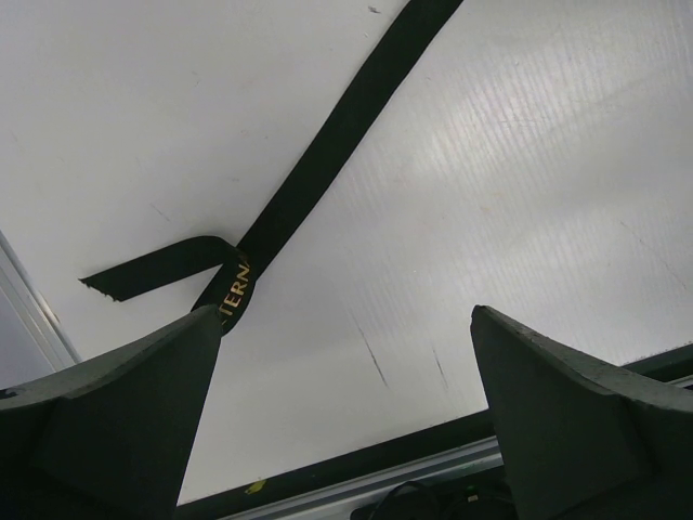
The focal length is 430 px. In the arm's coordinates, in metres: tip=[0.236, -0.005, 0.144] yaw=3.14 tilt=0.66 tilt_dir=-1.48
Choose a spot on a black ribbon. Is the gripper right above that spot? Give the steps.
Black ribbon: at (422, 18)
Where the gripper would land: (360, 246)
Offset right in the image: about 0.034 m
Offset up in the image: about 0.131 m
Image right, in the arm's axes = (cos(yaw), sin(yaw)) = (cos(3.14), sin(3.14)) = (-1.000, 0.002)
Image up, in the arm's axes = (-sin(yaw), cos(yaw)) = (-0.002, -1.000)
Move = offset right * image right + offset up * image up = 0.034 * (-1.000, 0.002) + 0.131 * (-0.002, -1.000) = (-0.034, -0.131) m
Goal = tip + move = (0.236, -0.005) + (-0.034, -0.131) = (0.202, -0.136) m
Distance to move = sqrt((-0.034)^2 + (-0.131)^2) = 0.135 m
Lined up (within 0.02 m)? 0.135 >= 0.02, so no
